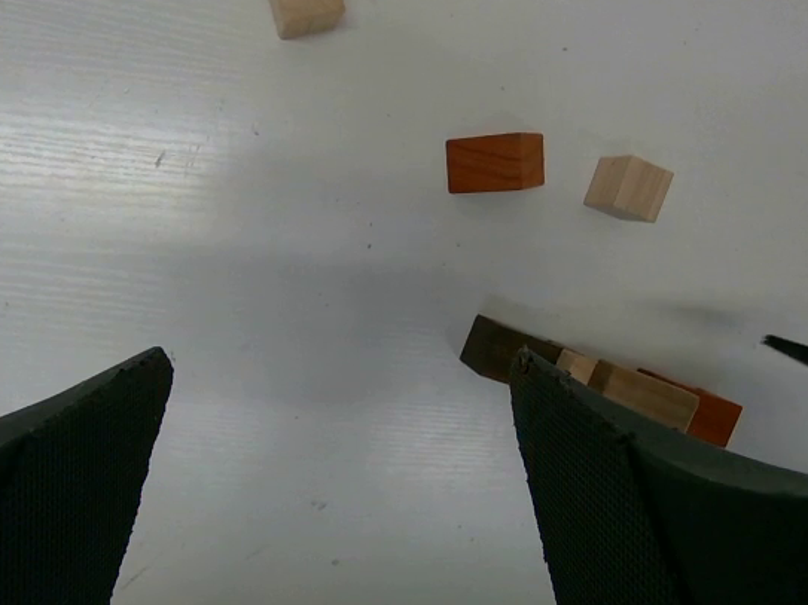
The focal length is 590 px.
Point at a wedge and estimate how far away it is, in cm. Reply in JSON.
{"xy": [494, 162], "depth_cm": 30.9}
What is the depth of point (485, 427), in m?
0.357
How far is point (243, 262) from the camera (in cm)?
30.9
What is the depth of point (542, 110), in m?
0.330
